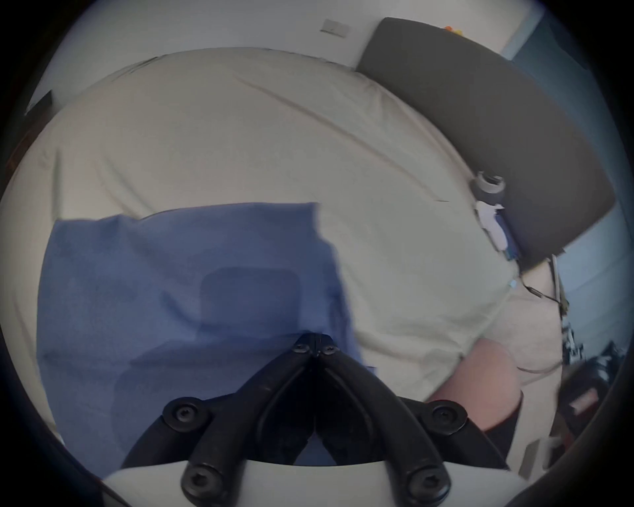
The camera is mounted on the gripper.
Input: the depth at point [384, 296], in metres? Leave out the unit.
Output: 0.148
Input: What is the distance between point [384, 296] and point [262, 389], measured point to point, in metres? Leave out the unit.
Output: 0.120
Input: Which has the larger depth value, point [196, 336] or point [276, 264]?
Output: point [276, 264]
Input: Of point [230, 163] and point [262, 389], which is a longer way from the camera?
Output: point [230, 163]
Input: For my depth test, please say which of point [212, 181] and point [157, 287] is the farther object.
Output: point [212, 181]
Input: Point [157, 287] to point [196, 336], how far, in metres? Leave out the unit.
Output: 0.042
